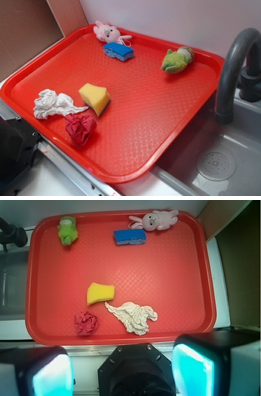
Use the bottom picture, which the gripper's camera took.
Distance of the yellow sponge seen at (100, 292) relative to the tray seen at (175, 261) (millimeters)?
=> 193 millimeters
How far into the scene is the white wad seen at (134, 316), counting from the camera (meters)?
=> 0.274 meters
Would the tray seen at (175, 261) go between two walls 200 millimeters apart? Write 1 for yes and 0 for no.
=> 0
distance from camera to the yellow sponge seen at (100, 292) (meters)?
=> 0.266 meters
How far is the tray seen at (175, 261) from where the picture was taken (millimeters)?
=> 317 millimeters
